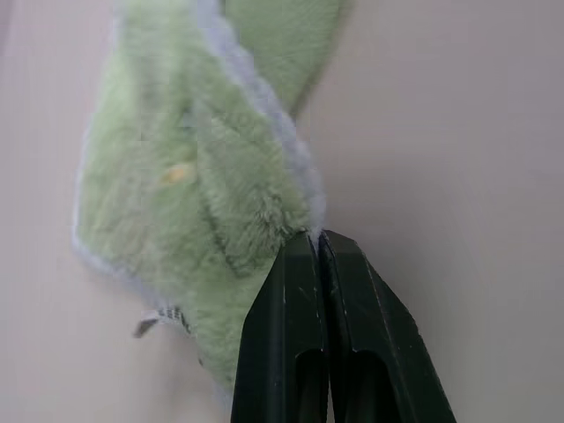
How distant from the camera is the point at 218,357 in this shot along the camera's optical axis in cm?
9.1

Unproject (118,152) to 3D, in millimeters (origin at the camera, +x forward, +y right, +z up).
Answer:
(125, -59, 22)

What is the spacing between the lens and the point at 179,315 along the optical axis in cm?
10.2

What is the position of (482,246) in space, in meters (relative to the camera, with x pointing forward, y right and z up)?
(0.081, 0.047, -0.008)

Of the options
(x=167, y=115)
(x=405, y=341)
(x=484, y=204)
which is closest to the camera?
(x=405, y=341)

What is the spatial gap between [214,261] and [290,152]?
0.119 feet

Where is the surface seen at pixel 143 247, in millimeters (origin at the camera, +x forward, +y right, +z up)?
(112, -45, -11)

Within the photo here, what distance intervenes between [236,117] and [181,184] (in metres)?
0.025

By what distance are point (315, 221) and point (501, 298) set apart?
46 mm

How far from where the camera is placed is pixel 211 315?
0.094m

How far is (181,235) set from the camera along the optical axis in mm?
100

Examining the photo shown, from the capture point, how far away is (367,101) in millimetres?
99

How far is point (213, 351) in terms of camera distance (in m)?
0.092

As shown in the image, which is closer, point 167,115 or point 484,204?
point 484,204

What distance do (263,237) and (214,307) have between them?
0.079ft

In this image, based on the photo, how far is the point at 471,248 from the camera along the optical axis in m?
0.082

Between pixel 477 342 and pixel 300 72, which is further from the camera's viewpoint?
pixel 300 72

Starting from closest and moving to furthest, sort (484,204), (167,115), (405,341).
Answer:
(405,341) → (484,204) → (167,115)

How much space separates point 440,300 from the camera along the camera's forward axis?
82 mm

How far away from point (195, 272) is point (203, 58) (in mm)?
62

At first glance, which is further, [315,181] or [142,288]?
[142,288]

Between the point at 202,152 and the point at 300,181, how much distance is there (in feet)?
0.096

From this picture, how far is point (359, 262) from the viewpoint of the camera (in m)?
0.076
